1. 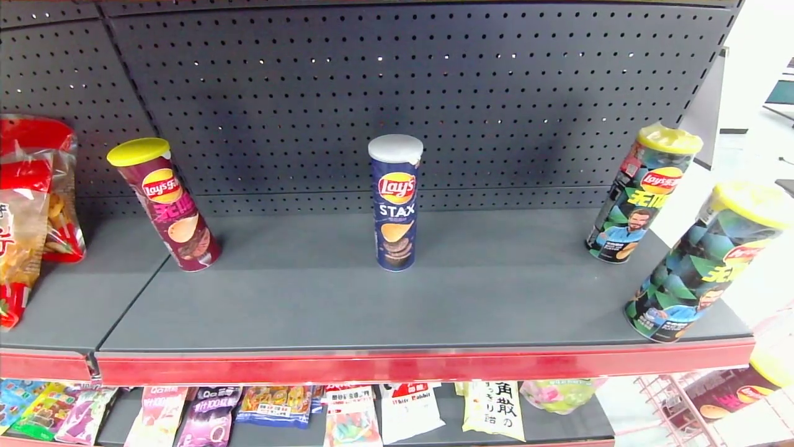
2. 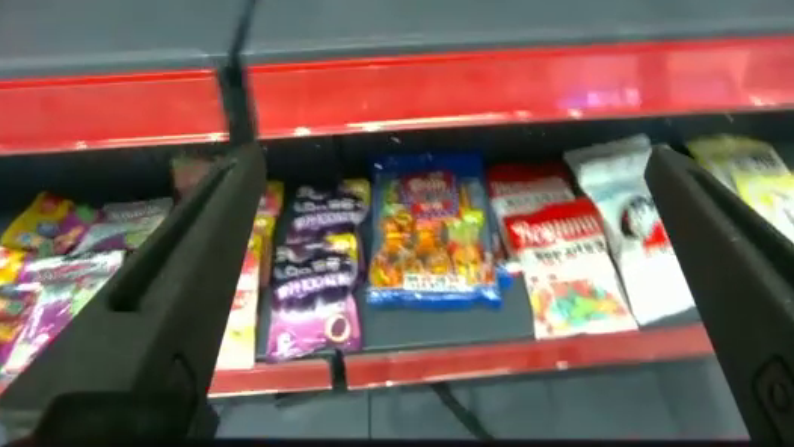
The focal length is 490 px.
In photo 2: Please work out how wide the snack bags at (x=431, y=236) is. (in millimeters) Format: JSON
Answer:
{"estimate_mm": 155}
